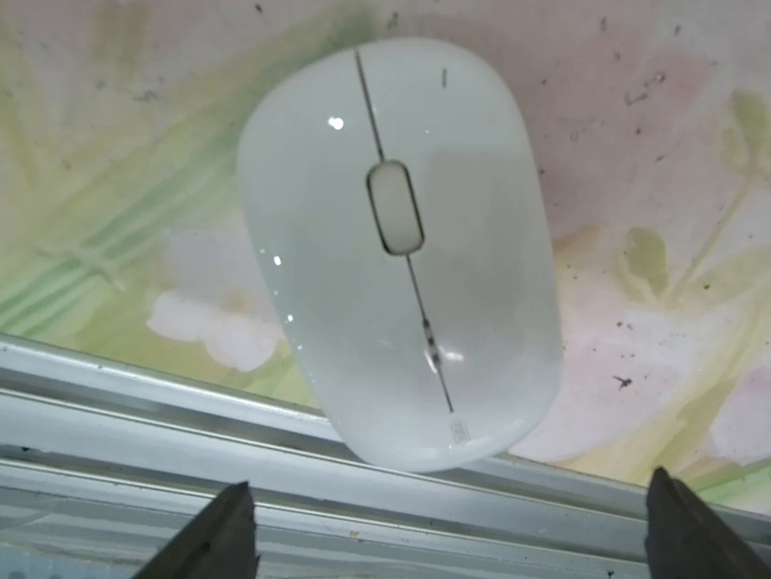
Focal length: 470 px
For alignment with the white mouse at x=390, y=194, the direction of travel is left.
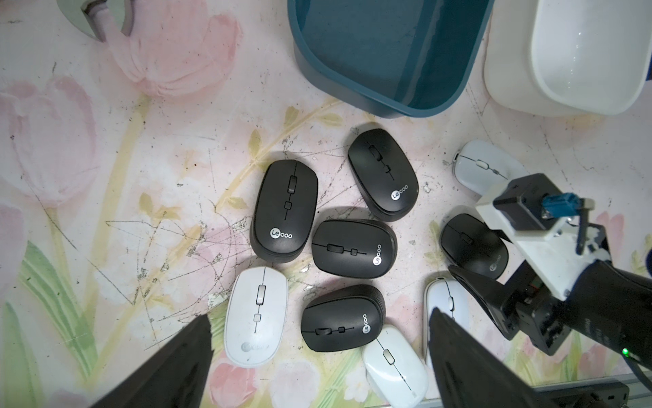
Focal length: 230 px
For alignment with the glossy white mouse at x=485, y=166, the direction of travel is right.
